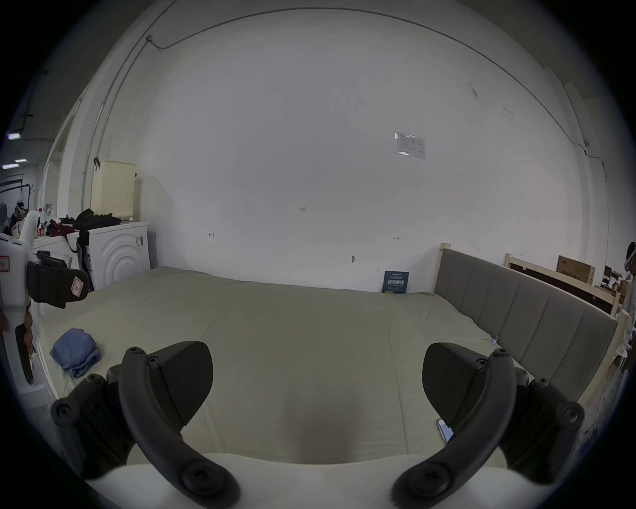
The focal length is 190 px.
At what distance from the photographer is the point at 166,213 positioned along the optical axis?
1.182m

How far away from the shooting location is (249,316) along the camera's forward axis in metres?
0.715

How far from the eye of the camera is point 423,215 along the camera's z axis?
3.652ft

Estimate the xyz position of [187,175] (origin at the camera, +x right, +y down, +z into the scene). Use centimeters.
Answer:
(-98.8, -59.8, 112.1)

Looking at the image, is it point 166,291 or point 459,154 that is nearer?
point 166,291

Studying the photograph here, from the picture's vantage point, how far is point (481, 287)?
2.144 ft

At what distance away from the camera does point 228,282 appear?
1037mm

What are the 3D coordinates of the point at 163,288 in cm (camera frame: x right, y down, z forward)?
(-85.5, 18.6, 79.8)

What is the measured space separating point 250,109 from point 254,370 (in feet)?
4.915

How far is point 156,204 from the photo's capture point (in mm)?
1171

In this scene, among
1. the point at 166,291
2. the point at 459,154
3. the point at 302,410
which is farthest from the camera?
the point at 459,154

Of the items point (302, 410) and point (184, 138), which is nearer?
point (302, 410)

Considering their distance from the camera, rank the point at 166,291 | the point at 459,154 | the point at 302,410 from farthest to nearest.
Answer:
the point at 459,154
the point at 166,291
the point at 302,410

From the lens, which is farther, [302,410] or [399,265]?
[399,265]

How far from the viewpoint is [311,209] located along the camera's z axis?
1141 millimetres

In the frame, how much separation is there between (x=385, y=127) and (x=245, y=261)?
130.7cm

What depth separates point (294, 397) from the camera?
37.1 cm

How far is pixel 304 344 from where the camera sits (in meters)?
0.583

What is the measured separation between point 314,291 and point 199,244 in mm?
912

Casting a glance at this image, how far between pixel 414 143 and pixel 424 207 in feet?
1.479

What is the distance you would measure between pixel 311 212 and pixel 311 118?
639mm

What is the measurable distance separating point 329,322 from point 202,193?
1.202 metres

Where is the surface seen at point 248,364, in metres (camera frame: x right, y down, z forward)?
(-0.201, 0.315, 0.457)
